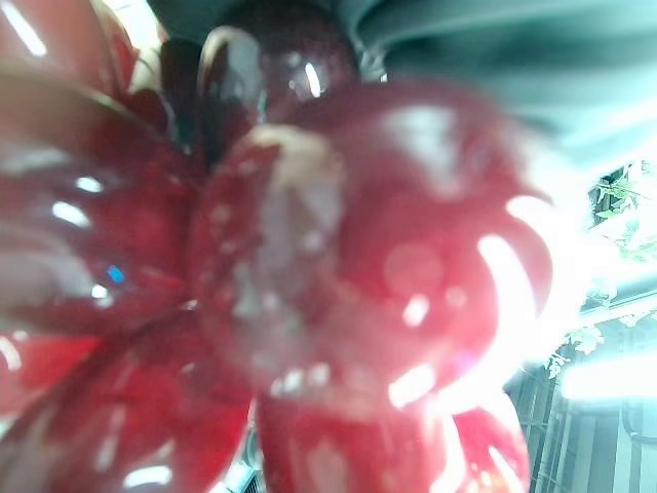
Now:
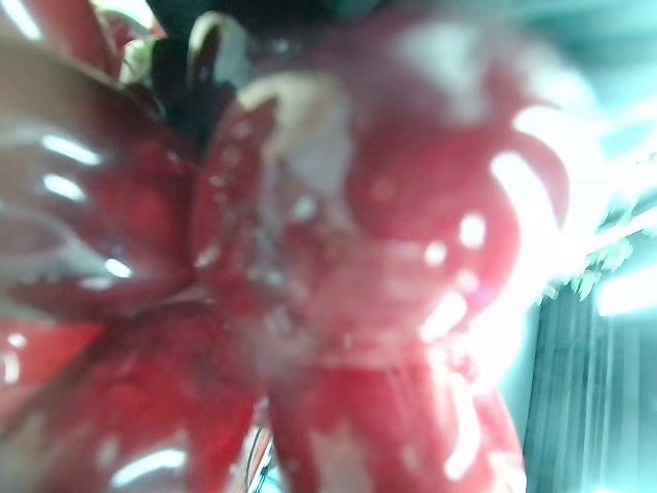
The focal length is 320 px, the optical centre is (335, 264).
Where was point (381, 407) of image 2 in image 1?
moved
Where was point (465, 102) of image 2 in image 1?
moved
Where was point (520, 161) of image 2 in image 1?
moved
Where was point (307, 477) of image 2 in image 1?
on the gripper
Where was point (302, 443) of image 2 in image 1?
on the gripper
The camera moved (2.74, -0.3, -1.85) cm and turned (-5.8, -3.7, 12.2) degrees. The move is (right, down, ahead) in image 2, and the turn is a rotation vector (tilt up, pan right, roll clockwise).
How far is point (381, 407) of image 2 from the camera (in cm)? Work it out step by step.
Match in image 1: it moved, so can't triangulate
Estimated depth ≈ 6.0 cm
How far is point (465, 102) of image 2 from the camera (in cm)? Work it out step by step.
Match in image 1: it moved, so can't triangulate
Estimated depth ≈ 6.2 cm
